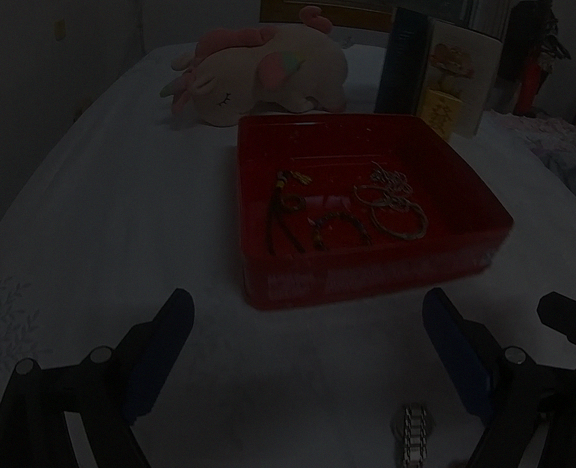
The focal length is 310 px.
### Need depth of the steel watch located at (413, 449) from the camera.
Roughly 0.161m

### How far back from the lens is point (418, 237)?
Roughly 0.309m

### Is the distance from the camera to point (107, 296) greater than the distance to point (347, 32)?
No

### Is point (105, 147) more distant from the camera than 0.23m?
Yes

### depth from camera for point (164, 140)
Roughly 0.441m

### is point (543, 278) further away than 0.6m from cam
No

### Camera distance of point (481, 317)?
Roughly 0.239m

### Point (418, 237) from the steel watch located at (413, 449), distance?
Roughly 0.215m

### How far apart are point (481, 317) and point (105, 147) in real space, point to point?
Roughly 0.565m

